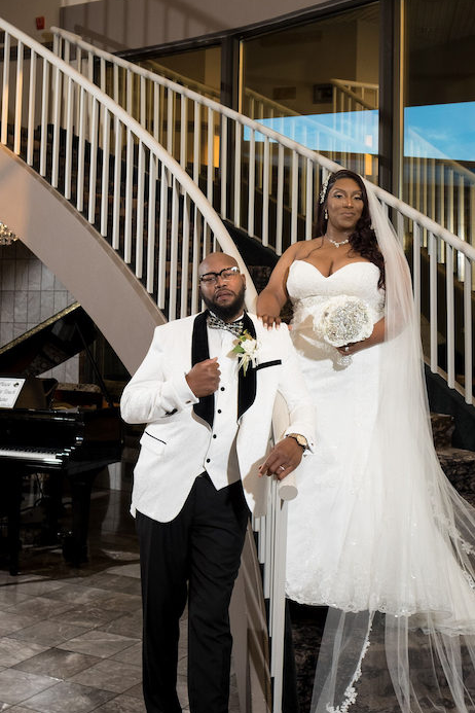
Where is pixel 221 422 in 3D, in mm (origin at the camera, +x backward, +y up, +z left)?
(-3215, -217, 52)

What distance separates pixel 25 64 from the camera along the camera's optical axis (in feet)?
31.5

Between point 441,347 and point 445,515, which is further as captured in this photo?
point 441,347

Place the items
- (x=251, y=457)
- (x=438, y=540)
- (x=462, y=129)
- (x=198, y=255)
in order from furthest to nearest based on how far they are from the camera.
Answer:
(x=462, y=129), (x=198, y=255), (x=438, y=540), (x=251, y=457)

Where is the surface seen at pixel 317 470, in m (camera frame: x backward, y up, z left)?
(-3.99, -0.47, -0.34)

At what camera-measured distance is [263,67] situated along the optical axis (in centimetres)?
810

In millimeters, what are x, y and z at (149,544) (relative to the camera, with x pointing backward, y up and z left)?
(-3291, -631, 296)

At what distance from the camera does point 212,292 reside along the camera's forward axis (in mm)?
3236

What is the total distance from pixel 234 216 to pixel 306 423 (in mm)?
3983

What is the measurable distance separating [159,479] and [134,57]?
667 centimetres

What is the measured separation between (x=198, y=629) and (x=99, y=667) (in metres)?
1.69

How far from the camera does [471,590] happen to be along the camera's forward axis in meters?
3.80

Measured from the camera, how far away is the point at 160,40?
867 cm

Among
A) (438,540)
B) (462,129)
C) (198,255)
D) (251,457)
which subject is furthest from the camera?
(462,129)

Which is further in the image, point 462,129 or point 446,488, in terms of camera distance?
point 462,129

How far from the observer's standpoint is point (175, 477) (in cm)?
323

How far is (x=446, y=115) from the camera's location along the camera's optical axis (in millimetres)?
6602

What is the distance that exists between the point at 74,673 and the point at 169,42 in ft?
19.5

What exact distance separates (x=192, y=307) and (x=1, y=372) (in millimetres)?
2099

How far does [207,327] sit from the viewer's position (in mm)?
3297

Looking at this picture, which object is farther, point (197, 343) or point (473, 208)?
point (473, 208)

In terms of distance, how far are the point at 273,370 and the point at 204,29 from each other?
589 centimetres

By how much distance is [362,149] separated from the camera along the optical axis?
727 cm
